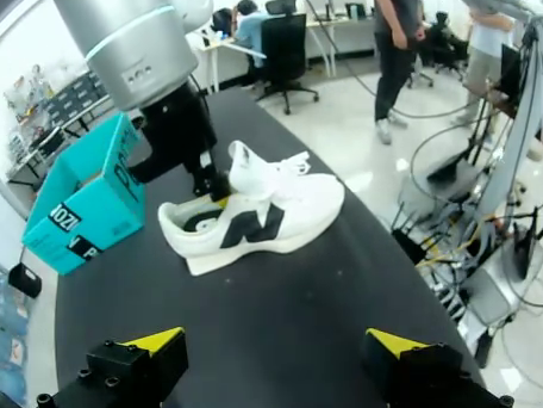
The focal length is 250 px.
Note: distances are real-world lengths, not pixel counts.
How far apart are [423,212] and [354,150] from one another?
0.884m

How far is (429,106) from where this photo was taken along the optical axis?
2120 millimetres

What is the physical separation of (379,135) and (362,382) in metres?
1.901

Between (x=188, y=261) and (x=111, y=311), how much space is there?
193 mm

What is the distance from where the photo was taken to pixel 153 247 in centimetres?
45.1

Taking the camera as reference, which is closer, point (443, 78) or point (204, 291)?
point (204, 291)

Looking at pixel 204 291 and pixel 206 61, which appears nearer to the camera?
pixel 204 291

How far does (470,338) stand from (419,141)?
5.072ft

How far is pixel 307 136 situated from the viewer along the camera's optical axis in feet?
6.480

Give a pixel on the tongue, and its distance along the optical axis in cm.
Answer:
(249, 166), 32.1 cm

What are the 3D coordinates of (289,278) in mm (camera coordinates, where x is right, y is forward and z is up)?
(27, 358, -109)

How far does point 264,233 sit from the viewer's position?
0.365 meters

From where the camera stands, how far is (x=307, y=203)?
0.379 metres

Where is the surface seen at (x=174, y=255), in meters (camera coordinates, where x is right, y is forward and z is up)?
(-0.177, 0.426, -0.090)

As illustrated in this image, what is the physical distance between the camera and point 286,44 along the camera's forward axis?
188.7cm

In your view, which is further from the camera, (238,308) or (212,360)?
(238,308)

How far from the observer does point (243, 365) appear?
0.280m

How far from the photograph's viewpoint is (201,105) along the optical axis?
24.3 centimetres
